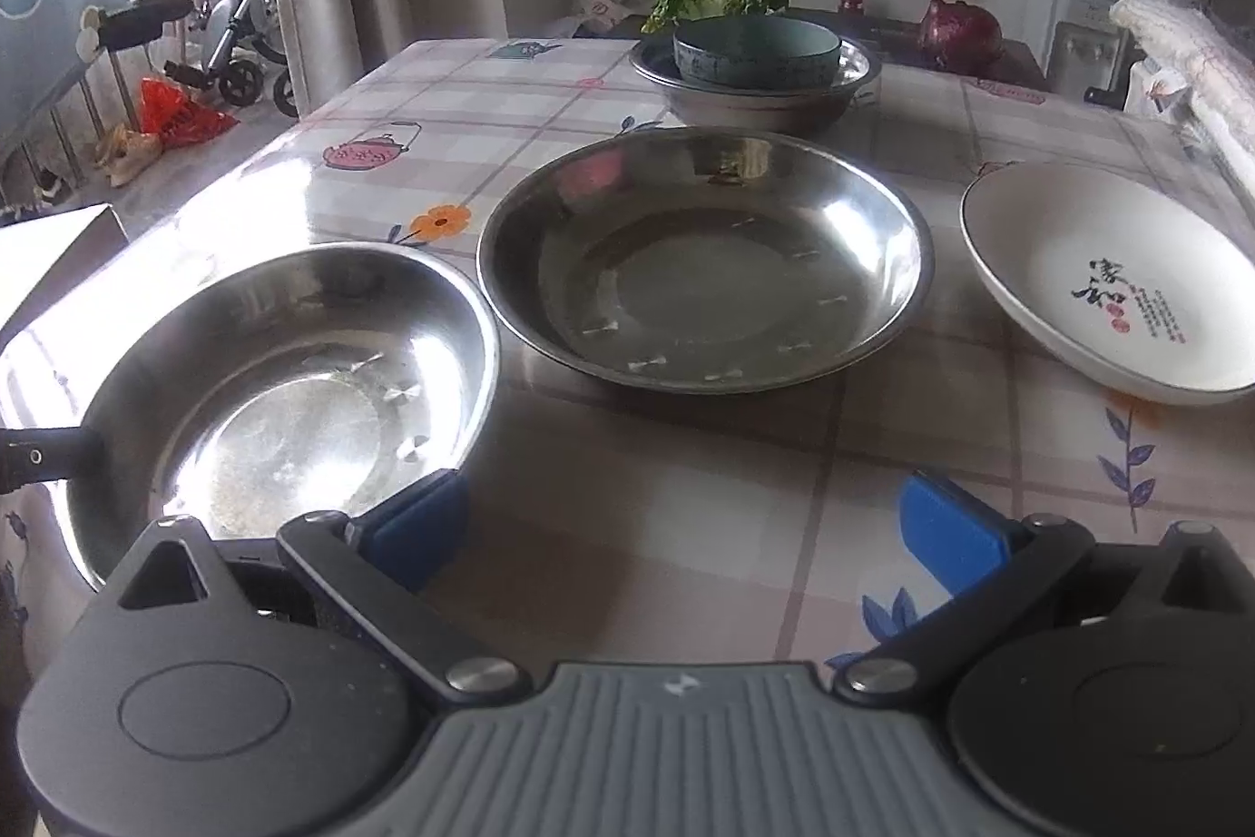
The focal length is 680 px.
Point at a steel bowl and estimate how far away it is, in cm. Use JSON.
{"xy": [695, 261], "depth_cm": 32.7}
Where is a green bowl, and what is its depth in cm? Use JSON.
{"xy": [750, 40], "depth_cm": 48.4}
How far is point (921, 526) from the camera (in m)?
0.117
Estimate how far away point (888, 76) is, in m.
0.534
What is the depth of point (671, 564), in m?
0.207
